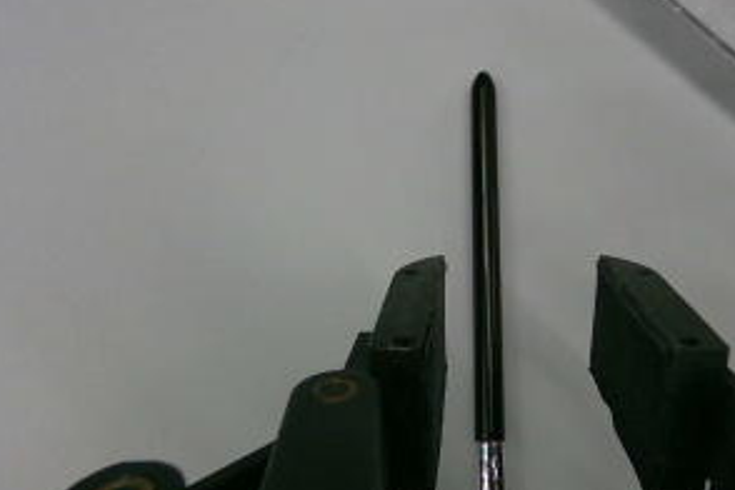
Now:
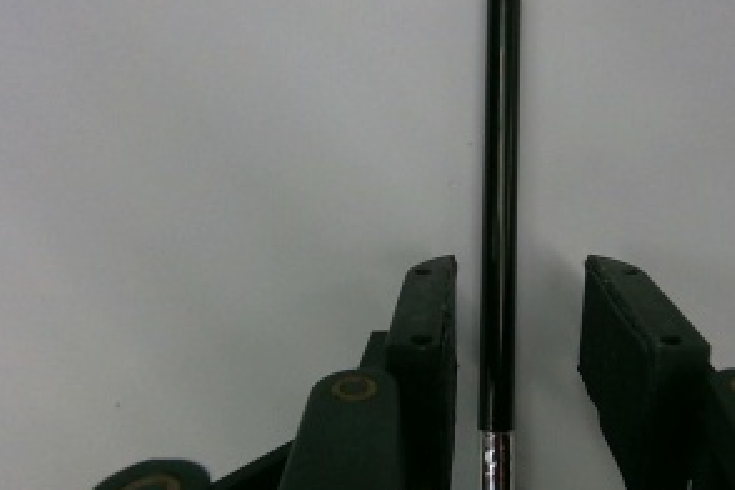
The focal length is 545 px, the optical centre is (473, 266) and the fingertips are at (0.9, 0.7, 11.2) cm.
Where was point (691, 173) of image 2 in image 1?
[643, 229]
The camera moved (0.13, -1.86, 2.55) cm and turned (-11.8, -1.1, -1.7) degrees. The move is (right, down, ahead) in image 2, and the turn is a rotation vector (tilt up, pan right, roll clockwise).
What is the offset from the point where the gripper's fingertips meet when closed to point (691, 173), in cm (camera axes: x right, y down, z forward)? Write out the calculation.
Same point in image 1: (643, 229)
Lens distortion: small
Corrected for the turn = (643, 229) rotated by (11.8, 1.1, 1.7) degrees = (664, 118)
Shift in y = 118 - 173 = -55 px
Pixels from centre = 118 - 266 = -148 px
Depth = (focal length × move down - pixels from centre × move ahead) / shift = (545 × (-1.86) - (-148) × 2.55) / (-55) = (-1013.7 - (-377.4)) / (-55) = -636.3 / (-55) = 11.6 cm
Right of the camera = (x - centre x) × depth / focal length = (691 - 473) × 11.6 / 545 = 4.6 cm
Down from the camera = (y - centre y) × depth / focal length = (173 - 266) × 11.6 / 545 = -2.0 cm
Offset = (right, down, depth) - fingertips = (4.6, -2.0, 11.6) - (0.9, 0.7, 11.2) = (3.7, -2.7, 0.4) cm
If I closed now, would that point be between the fingertips? no
